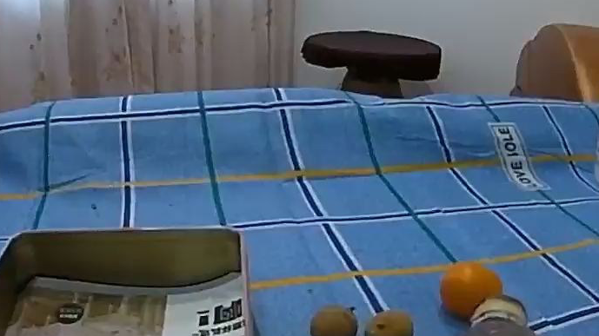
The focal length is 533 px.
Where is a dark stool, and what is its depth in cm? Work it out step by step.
Location: (371, 56)
Endpoints: (301, 52), (439, 74)
Size in pixels = √((439 - 301)² + (74 - 52)²) = 140 px
Real size ≈ 59.4 cm
Distance from the camera = focal length · real size / size in pixels = 533 · 59.4 / 140 = 226.1 cm
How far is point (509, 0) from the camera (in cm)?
232.4
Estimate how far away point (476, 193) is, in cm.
48.2
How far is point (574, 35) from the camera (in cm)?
143.8
